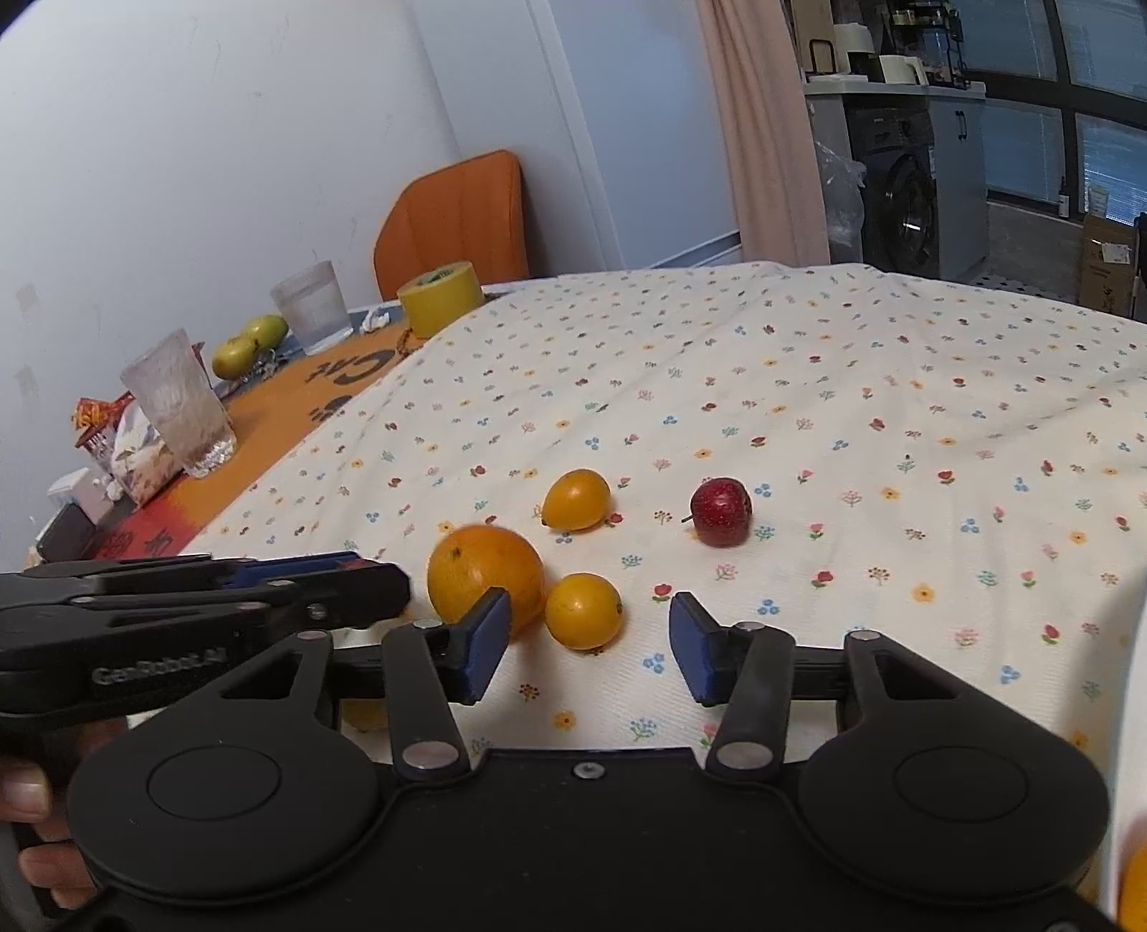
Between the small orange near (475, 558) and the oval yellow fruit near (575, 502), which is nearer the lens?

small orange

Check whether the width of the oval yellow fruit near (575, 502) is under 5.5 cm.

Yes.

